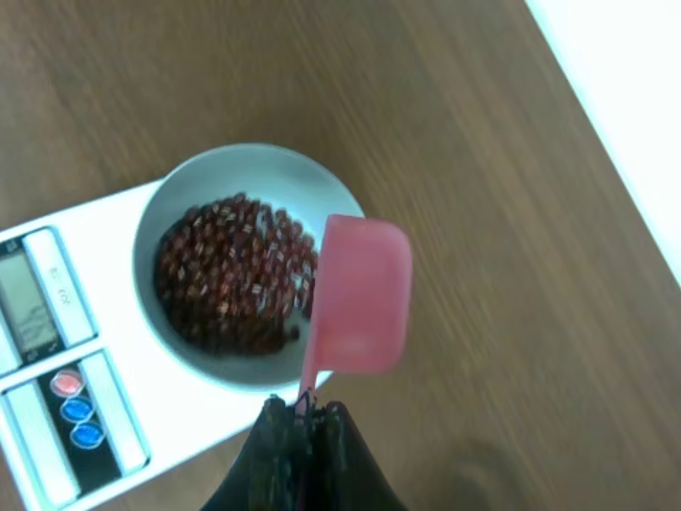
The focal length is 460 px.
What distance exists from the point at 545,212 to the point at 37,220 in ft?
1.249

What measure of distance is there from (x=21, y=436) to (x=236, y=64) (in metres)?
0.268

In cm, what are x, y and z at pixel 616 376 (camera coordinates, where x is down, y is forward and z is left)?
(10.2, 39.9, -23.2)

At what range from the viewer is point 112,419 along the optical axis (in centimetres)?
23.8

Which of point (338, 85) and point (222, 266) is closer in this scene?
point (222, 266)

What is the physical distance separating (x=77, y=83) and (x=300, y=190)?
6.56 inches

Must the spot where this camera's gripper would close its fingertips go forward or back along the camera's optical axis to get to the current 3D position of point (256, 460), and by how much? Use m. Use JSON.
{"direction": "back", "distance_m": 0.029}

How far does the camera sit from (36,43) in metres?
0.280

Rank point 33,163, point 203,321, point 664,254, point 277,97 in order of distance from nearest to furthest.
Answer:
point 203,321 → point 33,163 → point 277,97 → point 664,254

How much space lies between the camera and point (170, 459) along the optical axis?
0.801 feet

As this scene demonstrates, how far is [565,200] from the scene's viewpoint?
16.44 inches

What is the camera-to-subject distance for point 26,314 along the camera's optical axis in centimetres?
23.6

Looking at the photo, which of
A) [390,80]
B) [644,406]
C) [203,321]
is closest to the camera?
[203,321]

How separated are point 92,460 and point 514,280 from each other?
319mm

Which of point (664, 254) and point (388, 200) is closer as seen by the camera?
point (388, 200)

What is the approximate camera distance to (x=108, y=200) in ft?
0.841

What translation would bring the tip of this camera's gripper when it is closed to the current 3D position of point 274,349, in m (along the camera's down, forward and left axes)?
(0.017, 0.158, 0.031)

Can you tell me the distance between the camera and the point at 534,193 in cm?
40.6

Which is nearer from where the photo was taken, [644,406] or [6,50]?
[6,50]

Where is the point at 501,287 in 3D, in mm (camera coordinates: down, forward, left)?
(25, 374, -127)

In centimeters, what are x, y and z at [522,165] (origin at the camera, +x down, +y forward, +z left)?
(-7.8, 40.8, -15.7)

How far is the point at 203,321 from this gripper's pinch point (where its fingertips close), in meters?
0.158

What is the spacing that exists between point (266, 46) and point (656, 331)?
1.361 feet

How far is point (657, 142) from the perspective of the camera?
411 millimetres

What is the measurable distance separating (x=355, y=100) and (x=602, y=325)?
0.282 metres

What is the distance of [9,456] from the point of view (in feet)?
0.731

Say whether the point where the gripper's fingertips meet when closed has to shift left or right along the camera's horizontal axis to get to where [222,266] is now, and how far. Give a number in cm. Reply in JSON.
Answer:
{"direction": "left", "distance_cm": 5.9}
